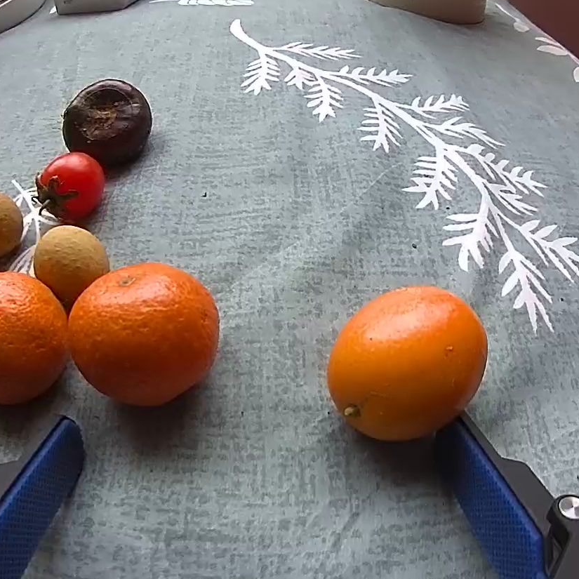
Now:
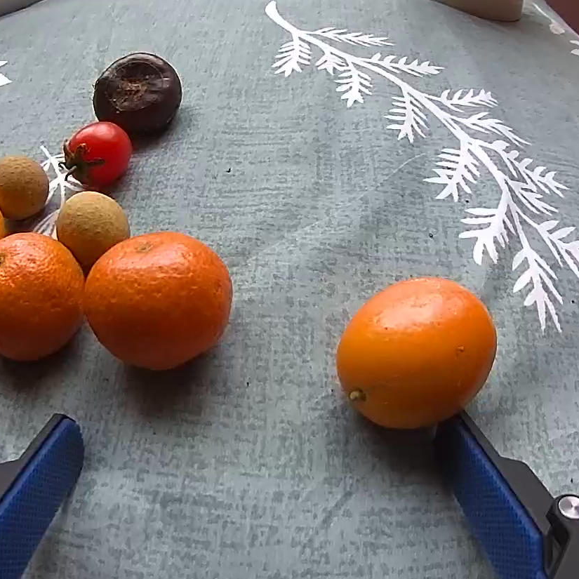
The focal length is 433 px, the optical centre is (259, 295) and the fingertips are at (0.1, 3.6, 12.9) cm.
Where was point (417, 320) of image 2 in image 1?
[401, 326]
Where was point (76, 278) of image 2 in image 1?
[58, 316]
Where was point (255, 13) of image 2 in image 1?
[221, 34]
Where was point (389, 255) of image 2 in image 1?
[374, 269]
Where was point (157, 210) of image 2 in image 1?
[135, 239]
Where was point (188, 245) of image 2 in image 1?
[171, 276]
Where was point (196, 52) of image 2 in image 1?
[164, 77]
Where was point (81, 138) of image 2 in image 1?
[53, 170]
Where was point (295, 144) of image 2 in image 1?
[270, 164]
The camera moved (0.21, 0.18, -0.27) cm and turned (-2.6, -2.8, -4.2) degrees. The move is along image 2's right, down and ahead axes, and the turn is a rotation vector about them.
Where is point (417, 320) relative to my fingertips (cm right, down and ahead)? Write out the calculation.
Same point in image 1: (401, 326)
Lens distortion: small
Corrected for the turn = (401, 326) rotated by (2.6, 2.8, 4.2) degrees = (422, 318)
Parallax in x = 422 − 417 = 5 px, too small to triangulate
Depth by eye ≈ 9.3 cm
Right of the camera ≈ 3.6 cm
Down from the camera ≈ 0.6 cm
From the fingertips = (right, down, depth) − fingertips = (3.6, 0.6, 9.3) − (0.1, 3.6, 12.9) = (3.5, -3.0, -3.6) cm
Between the fingers? no
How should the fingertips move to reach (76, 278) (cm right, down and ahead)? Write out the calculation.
Same point in image 1: (58, 316)
Lens distortion: too large to triangulate
Depth by eye ≈ 11.9 cm
Right of the camera ≈ -5.4 cm
Down from the camera ≈ -0.5 cm
From the fingertips = (right, down, depth) − fingertips = (-5.4, -0.5, 11.9) − (0.1, 3.6, 12.9) = (-5.5, -4.1, -1.0) cm
Between the fingers? no
